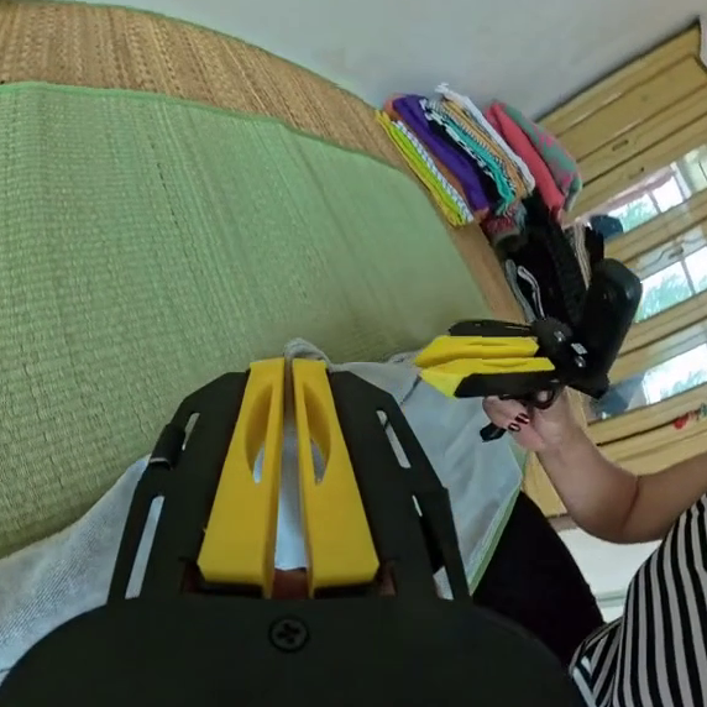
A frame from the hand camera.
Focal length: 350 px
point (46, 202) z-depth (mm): 240
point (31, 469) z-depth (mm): 175
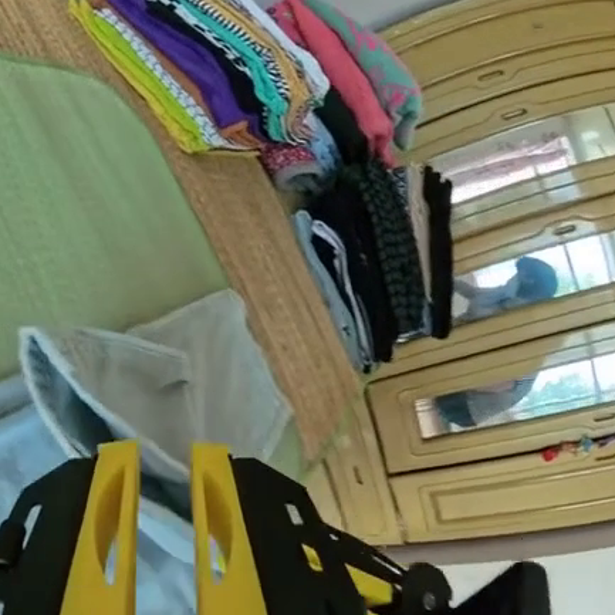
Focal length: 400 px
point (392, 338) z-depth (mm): 1245
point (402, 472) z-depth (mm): 2066
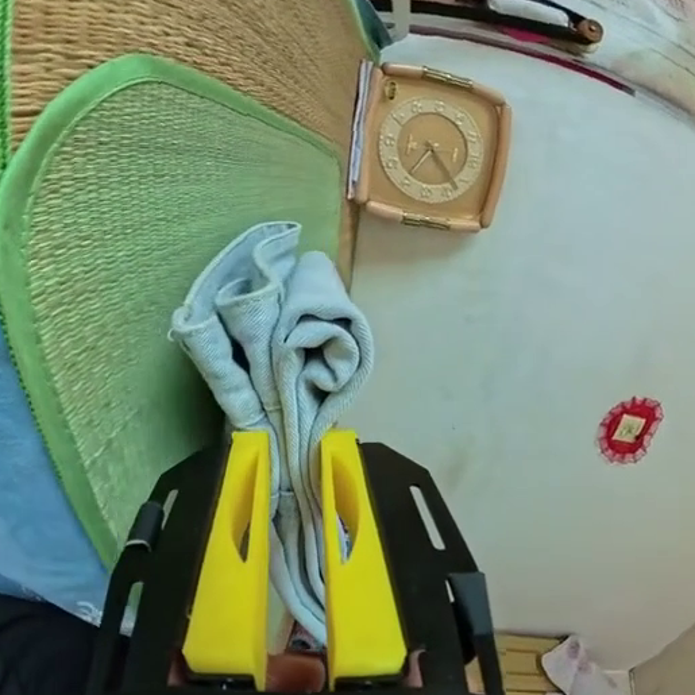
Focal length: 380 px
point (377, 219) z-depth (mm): 1361
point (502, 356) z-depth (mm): 1497
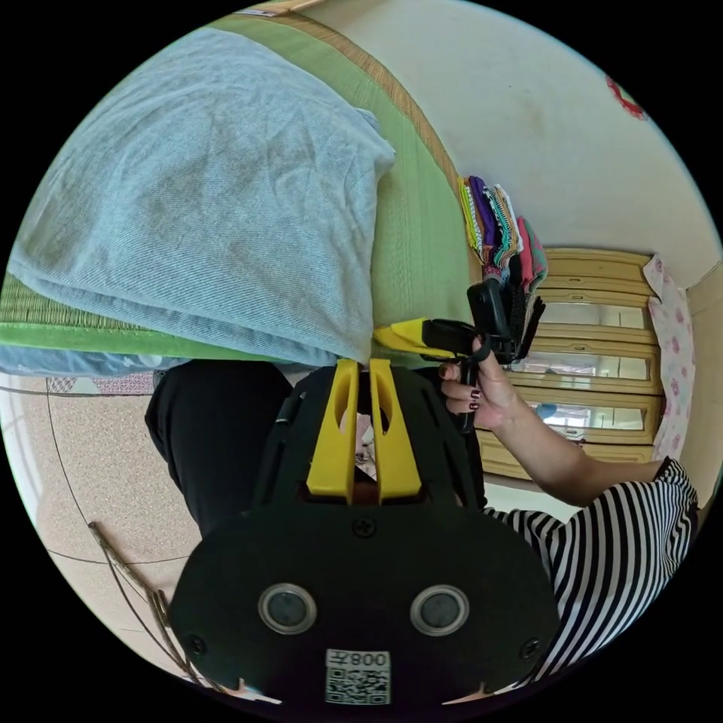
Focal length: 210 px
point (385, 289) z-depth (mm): 393
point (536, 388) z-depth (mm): 1713
